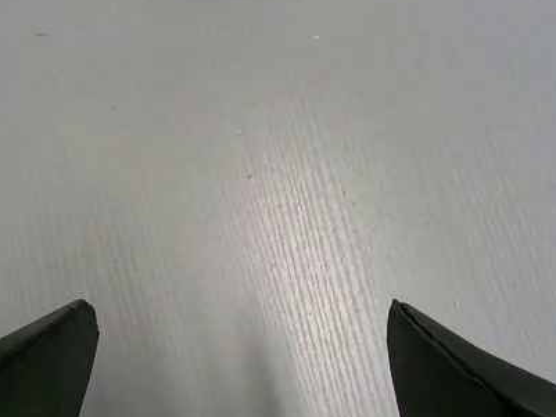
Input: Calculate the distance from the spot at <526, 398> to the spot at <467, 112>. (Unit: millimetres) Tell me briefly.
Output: Straight-line distance, the spot at <526, 398> to the spot at <467, 112>: 255 mm.
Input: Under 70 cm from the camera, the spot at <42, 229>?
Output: Yes
